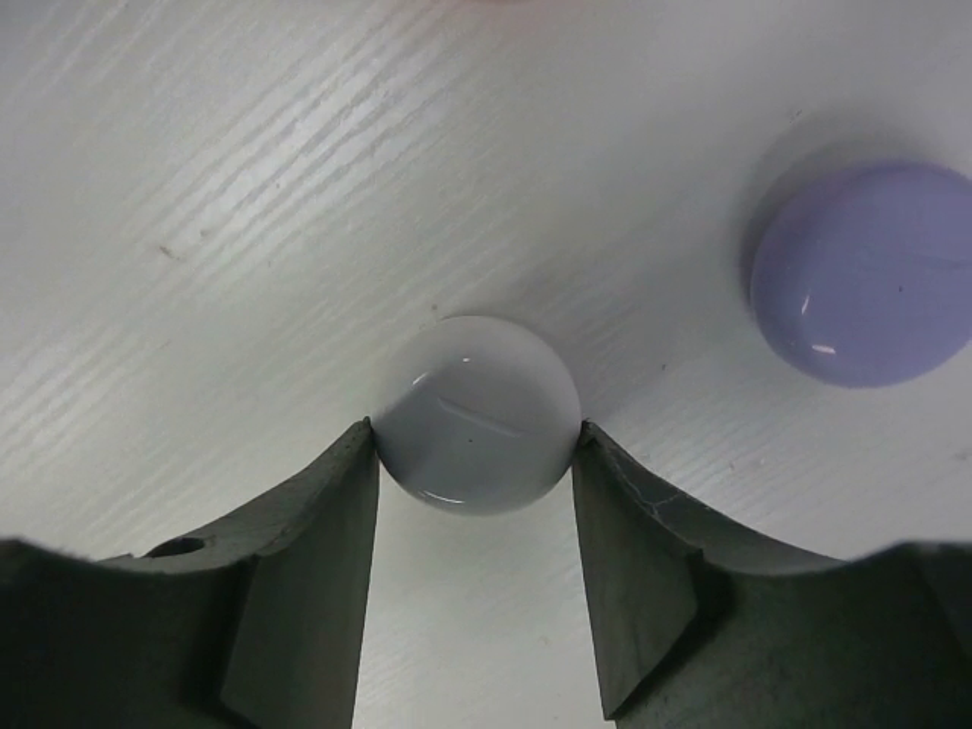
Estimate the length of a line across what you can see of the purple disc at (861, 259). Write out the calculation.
Real span ~ 4.6 cm
Edge pixels: (861, 166), (861, 386)
Span in the image = 386 - 166 = 220 px
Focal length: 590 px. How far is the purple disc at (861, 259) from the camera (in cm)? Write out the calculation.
Depth = focal length * real span / span in the image = 590 * 4.6 / 220 = 12.3 cm
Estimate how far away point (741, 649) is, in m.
0.056
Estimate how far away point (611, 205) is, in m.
0.135
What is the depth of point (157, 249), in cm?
14.2
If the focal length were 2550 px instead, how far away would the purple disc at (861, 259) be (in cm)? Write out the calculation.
Depth = focal length * real span / span in the image = 2550 * 4.6 / 220 = 53.3 cm
